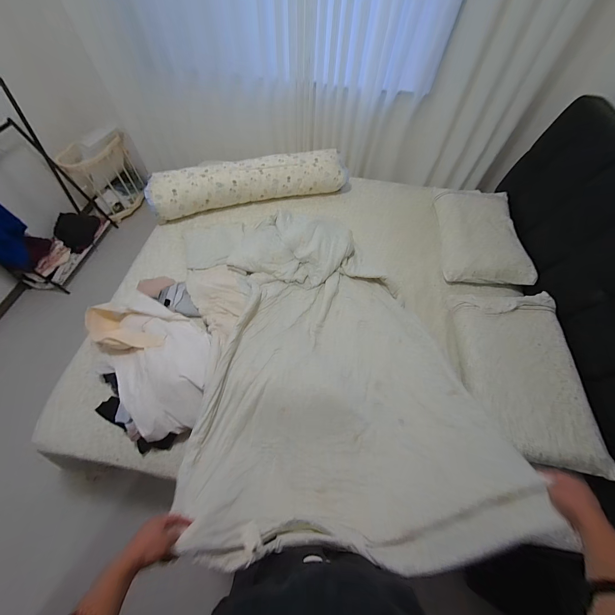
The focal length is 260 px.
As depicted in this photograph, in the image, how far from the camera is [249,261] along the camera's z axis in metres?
1.259

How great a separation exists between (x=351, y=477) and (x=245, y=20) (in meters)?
2.172

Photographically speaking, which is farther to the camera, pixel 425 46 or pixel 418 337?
pixel 425 46

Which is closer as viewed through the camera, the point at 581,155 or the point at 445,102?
the point at 581,155

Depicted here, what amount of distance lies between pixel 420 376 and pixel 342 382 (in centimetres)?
31.0

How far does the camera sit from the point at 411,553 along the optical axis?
2.131 feet

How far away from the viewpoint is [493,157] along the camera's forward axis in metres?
1.715

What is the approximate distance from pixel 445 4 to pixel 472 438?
73.55 inches

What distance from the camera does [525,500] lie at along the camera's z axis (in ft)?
1.777

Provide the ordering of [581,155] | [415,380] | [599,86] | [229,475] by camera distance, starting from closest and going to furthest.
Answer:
[229,475]
[415,380]
[581,155]
[599,86]

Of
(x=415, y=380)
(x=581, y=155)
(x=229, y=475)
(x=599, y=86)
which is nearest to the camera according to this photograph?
(x=229, y=475)

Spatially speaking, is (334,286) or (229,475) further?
(334,286)

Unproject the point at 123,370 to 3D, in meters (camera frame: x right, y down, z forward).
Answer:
(-0.651, 0.224, 0.929)

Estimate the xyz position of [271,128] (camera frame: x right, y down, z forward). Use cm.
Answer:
(-23.9, -118.6, 174.3)

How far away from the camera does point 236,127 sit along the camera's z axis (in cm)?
183.6

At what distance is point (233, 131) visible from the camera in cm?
185.8

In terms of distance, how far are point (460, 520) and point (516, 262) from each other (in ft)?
4.028

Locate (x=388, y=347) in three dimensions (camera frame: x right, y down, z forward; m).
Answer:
(0.348, 0.174, 1.130)

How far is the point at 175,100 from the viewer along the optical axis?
1.774 m

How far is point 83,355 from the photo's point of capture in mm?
1072

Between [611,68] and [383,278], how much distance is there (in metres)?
1.469

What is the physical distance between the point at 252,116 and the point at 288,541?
2.188 m

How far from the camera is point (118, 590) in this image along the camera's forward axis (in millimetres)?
417
